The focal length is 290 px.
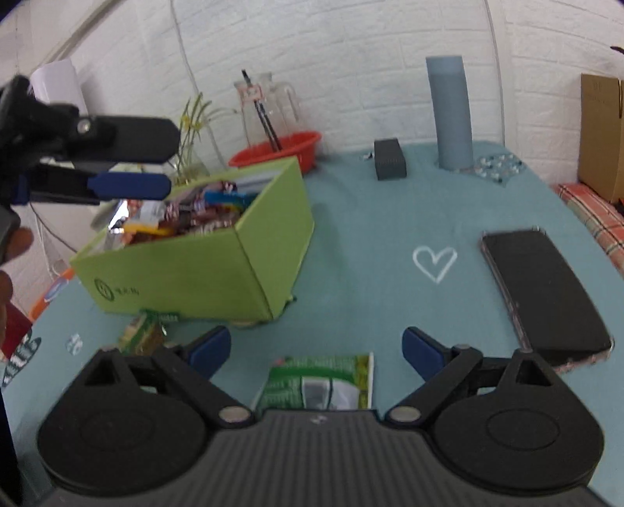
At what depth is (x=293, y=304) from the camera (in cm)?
24.8

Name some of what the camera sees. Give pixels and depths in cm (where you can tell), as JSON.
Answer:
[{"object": "glass jug", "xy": [269, 105]}, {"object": "chalk heart", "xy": [435, 263], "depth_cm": 24.6}, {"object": "dark box", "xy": [389, 159], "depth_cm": 42.2}, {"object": "black phone", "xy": [546, 289], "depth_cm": 17.6}, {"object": "green box", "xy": [218, 254], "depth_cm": 19.7}, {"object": "blue cylinder", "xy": [451, 113], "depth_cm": 36.7}]

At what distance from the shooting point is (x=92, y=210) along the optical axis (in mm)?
567

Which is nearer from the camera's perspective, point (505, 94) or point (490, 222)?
point (490, 222)

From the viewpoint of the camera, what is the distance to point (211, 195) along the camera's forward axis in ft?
0.842

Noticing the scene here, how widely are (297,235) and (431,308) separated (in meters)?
0.151

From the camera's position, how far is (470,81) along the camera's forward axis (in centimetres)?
44.4

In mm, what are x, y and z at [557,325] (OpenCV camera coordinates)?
(164, 46, 149)

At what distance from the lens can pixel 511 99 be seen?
43.2cm

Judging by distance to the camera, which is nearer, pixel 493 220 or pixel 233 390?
pixel 233 390

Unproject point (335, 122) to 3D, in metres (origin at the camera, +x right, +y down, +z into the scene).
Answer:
(0.029, -0.292, 0.570)

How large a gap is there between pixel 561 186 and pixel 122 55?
1186 millimetres

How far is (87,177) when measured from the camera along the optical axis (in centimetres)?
13.8

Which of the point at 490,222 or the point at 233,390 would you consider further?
the point at 490,222

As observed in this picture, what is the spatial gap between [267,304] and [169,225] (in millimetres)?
141

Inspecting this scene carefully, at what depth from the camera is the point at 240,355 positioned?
0.699 feet

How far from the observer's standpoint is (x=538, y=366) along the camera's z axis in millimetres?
67

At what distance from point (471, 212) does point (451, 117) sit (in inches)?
7.02
